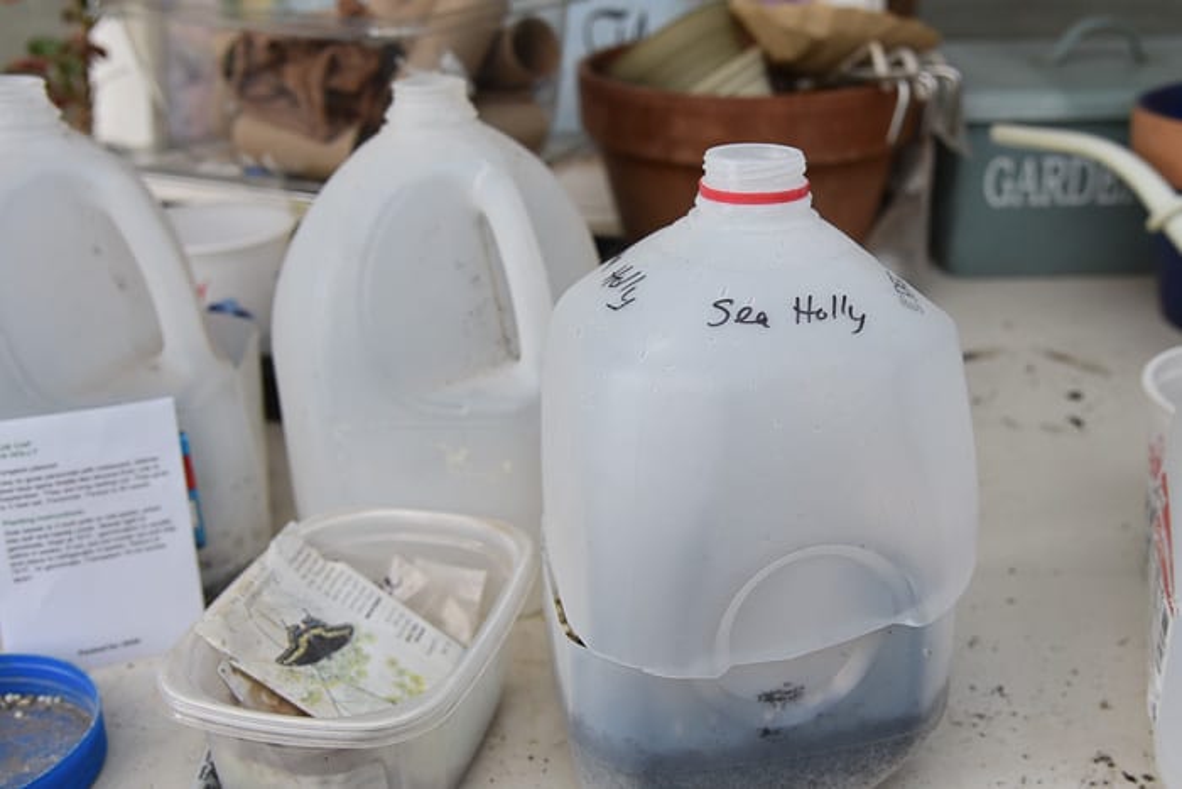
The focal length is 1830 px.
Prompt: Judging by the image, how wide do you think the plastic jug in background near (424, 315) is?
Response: 5.1 in

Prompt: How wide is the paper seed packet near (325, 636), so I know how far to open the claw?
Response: 2.6 in

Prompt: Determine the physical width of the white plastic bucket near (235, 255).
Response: 3.7 in

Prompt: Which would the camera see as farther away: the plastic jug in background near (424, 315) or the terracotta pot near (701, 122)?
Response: the terracotta pot

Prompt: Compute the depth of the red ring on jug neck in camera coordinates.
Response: 28.9 in

